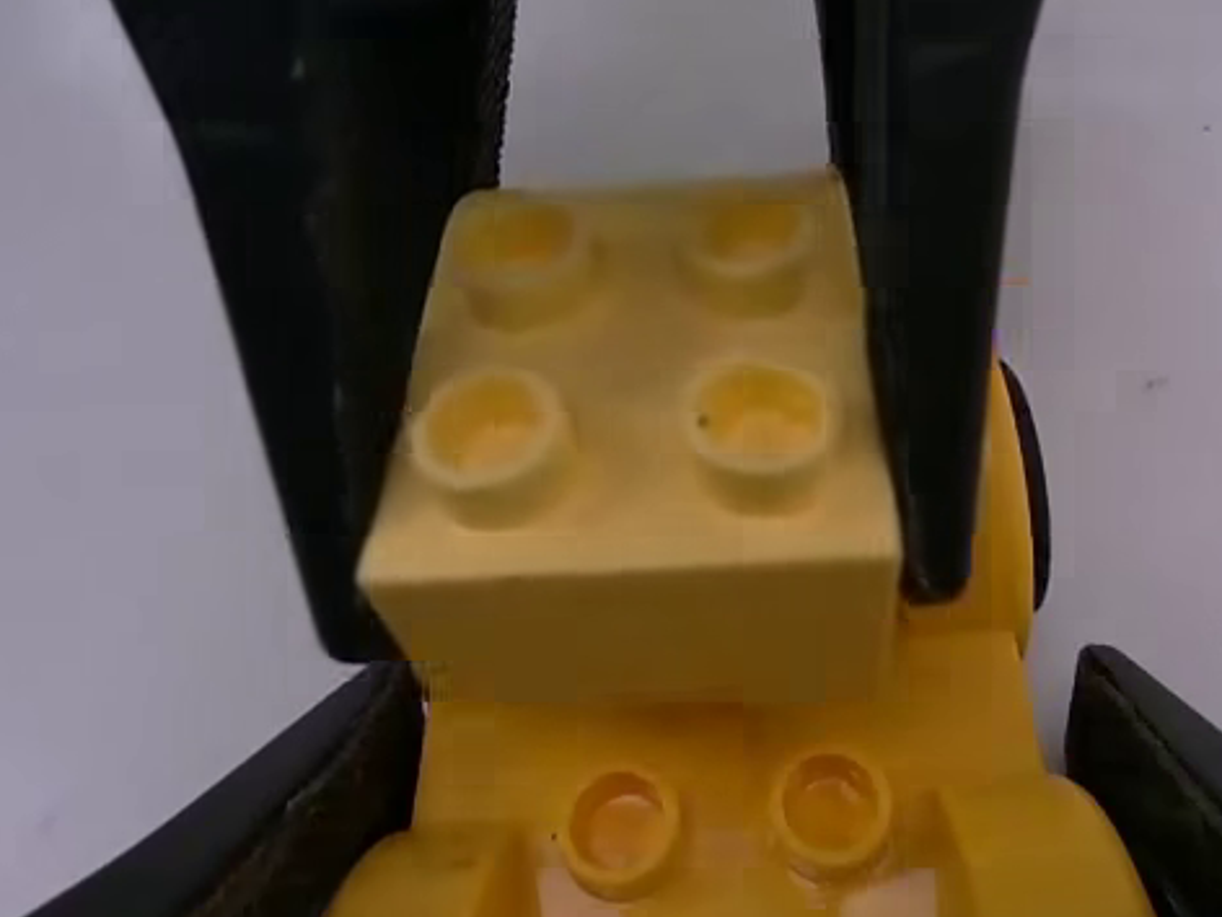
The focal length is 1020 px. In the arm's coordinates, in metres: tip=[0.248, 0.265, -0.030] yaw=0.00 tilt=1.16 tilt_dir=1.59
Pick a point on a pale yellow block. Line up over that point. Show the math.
Pale yellow block: pixel (640, 615)
Going straight down, the gripper lands at: (753, 713)
Gap right in the image ≈ -0.006 m
Gap up in the image ≈ -0.005 m, after correcting for the viewing angle (in raw pixels, the point is above the landing spot)
Image right, in the arm's axes = (cos(yaw), sin(yaw)) = (cos(0.00), sin(0.00)) = (1.000, 0.000)
Image up, in the arm's axes = (-sin(yaw), cos(yaw)) = (0.000, 1.000)
Move = gap right · image right + gap up · image up = -0.006 · (1.000, 0.000) + (-0.005) · (0.000, 1.000) = (-0.006, -0.005) m
New position = tip + move = (0.248, 0.265) + (-0.006, -0.005) = (0.242, 0.260) m
Distance to move = √((-0.006)² + (-0.005)²) = 0.008 m
Lined up to begin with (within 0.02 m)? 0.008 < 0.02, so yes
